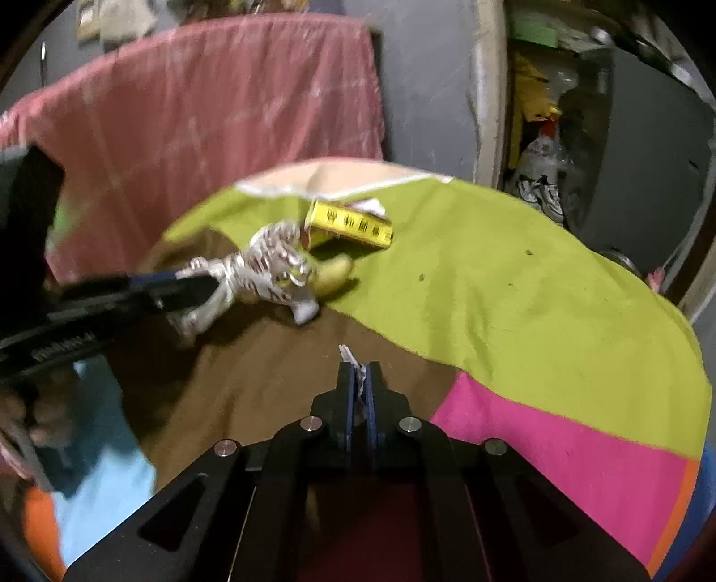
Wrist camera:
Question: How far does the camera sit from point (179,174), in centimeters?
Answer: 23.9

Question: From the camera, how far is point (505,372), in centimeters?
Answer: 11.6

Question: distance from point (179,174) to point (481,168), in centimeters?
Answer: 57.7

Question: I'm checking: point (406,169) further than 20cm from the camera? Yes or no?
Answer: Yes

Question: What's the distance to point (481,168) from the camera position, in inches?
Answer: 20.5

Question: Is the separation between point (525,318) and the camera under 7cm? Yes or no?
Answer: No

